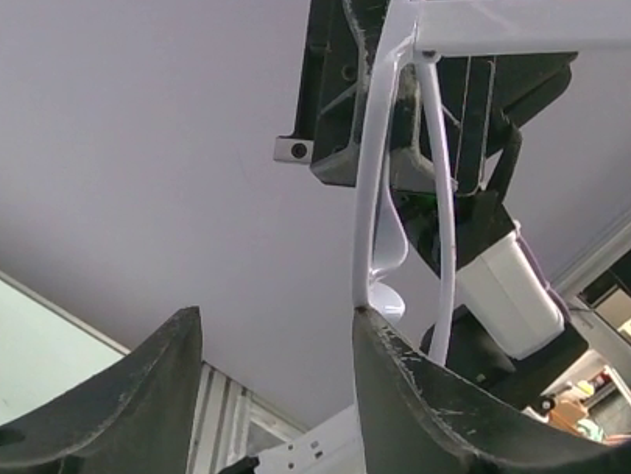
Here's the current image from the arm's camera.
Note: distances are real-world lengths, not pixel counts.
Q1. Pixel column 588, row 212 is how far from pixel column 307, row 286?
A1. Approx. 38 centimeters

Q2. the depth at pixel column 317, row 293?
A2. Approx. 86 centimeters

Q3. how far away is pixel column 588, row 212 from the camera in this shot
A3. Approx. 80 centimeters

Q4. Pixel column 282, row 410 and pixel column 619, row 404: how much farther off is the second one?
A4. Approx. 243 centimeters

Q5. For pixel column 153, row 471 and pixel column 307, row 286, whose distance to the camera is larger?
A5. Pixel column 307, row 286

